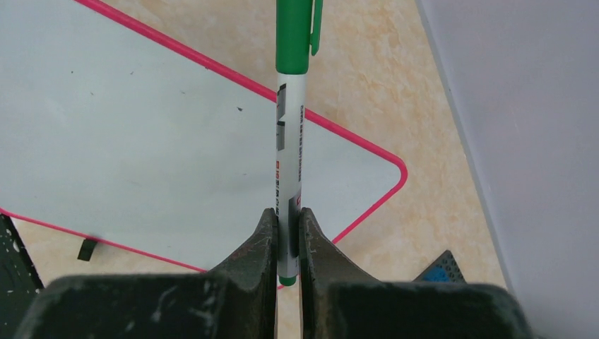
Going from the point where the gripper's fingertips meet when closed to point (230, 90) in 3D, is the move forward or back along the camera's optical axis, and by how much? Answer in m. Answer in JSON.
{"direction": "forward", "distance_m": 0.074}

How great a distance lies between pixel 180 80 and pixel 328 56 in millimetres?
344

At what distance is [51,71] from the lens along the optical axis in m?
0.216

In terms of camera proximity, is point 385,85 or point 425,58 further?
point 425,58

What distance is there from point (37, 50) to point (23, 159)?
4.89 inches

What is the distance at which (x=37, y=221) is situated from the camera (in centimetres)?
33.9

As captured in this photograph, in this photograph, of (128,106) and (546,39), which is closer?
(128,106)

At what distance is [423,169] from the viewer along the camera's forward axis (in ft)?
1.883

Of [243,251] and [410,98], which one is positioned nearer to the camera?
[243,251]

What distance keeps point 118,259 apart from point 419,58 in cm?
59.9

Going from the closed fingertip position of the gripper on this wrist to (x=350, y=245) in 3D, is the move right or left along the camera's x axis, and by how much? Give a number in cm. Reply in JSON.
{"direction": "right", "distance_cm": 8.9}

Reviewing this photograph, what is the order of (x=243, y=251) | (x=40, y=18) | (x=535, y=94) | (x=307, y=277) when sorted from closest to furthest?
(x=307, y=277) → (x=243, y=251) → (x=40, y=18) → (x=535, y=94)

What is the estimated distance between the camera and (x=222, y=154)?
26.5 cm

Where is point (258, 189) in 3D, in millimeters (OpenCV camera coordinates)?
(-40, 17, 293)

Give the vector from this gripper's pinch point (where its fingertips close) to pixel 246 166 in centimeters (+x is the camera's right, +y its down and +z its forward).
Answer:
(-4.3, -2.5, 12.4)

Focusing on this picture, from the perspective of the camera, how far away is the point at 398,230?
1.795 feet

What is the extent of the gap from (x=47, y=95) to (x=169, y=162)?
0.099 m

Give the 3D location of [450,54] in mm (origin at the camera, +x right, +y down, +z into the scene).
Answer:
(293, -227, 589)

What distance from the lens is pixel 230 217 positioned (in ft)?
1.065

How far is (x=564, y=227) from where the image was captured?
529 millimetres

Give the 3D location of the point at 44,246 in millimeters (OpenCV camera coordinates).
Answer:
(-306, 89, 362)

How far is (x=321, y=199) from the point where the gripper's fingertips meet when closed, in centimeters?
15.3

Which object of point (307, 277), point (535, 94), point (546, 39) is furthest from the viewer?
point (535, 94)

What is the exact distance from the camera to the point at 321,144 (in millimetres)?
252

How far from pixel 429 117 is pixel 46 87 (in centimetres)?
56.9

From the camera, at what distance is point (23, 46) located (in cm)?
20.3

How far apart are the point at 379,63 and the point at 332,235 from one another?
0.354m
